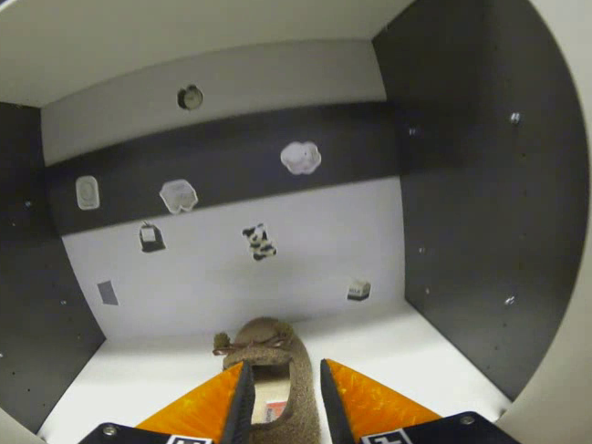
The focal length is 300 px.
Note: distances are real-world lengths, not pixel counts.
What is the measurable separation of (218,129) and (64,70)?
229 millimetres

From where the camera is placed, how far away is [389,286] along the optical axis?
417 mm

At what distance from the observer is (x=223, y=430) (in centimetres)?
7.7

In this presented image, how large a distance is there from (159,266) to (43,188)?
0.226 metres

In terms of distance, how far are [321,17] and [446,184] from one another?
0.849ft

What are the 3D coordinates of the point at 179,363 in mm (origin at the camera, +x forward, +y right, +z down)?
(325, -155, 216)

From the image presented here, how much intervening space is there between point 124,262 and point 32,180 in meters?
0.196

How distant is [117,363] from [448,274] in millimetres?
458

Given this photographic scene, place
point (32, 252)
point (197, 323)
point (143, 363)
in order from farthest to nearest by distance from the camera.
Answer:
point (197, 323) > point (143, 363) > point (32, 252)

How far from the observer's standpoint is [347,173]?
36.9cm

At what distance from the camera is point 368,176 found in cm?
37.4

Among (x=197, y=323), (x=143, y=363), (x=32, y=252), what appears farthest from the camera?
(x=197, y=323)

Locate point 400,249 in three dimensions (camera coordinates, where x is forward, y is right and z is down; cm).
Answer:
(40.5, 15.4, 4.5)

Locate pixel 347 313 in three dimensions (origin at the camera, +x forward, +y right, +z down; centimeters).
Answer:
(41.7, 8.0, 15.7)

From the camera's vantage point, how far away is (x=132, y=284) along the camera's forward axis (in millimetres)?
358

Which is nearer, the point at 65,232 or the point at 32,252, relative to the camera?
the point at 32,252

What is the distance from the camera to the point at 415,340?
320 millimetres

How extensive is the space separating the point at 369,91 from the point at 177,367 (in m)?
0.491

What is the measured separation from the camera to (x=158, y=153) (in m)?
0.328

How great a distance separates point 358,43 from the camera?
0.330 meters

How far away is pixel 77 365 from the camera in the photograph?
0.908 ft
